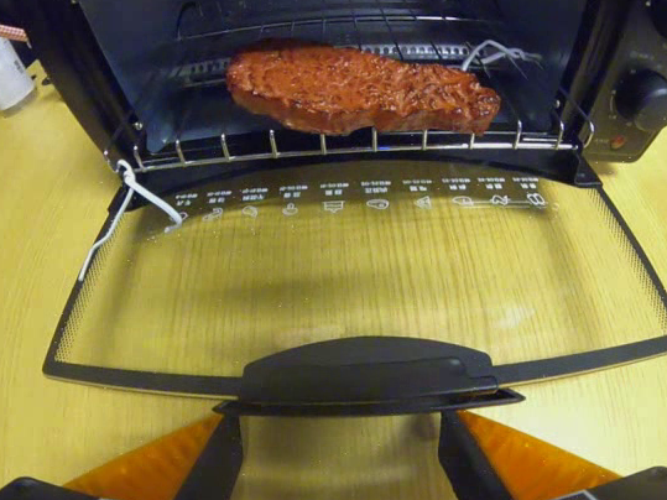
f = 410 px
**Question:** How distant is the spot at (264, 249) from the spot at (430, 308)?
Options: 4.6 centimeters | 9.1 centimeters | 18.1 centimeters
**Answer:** 9.1 centimeters

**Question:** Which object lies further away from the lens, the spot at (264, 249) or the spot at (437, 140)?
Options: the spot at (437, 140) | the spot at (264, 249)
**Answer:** the spot at (264, 249)

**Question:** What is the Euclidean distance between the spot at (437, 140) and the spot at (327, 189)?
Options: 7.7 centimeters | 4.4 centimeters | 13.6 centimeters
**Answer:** 7.7 centimeters

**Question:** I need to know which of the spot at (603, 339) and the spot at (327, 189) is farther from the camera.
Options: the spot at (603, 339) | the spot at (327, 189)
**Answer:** the spot at (327, 189)

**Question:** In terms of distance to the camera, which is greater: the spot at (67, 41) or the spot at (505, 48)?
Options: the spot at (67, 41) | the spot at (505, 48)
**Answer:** the spot at (505, 48)

